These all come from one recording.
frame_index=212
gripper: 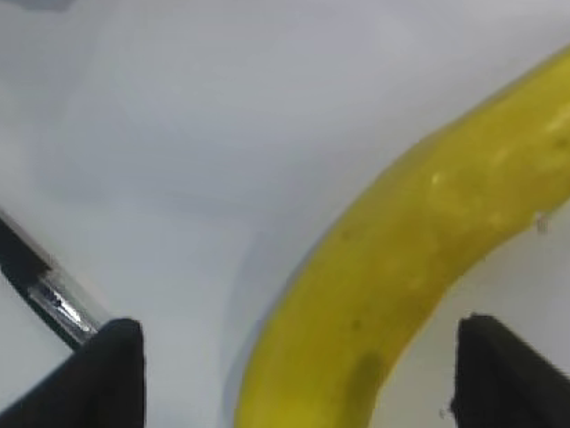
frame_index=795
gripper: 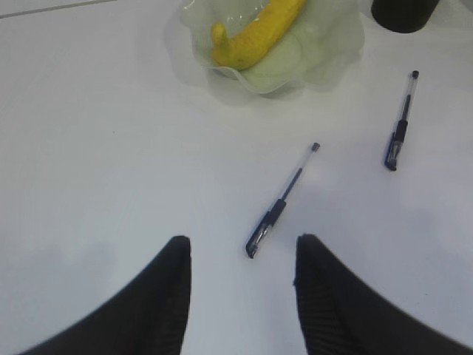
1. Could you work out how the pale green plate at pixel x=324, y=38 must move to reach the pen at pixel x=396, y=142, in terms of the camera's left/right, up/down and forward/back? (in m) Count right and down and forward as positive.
[+0.066, +0.139, -0.064]
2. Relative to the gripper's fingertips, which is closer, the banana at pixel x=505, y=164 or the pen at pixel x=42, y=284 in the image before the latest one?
banana
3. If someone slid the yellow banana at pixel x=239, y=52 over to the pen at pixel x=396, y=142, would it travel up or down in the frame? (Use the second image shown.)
down
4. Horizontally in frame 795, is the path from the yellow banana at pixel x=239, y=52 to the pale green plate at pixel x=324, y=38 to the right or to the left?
right
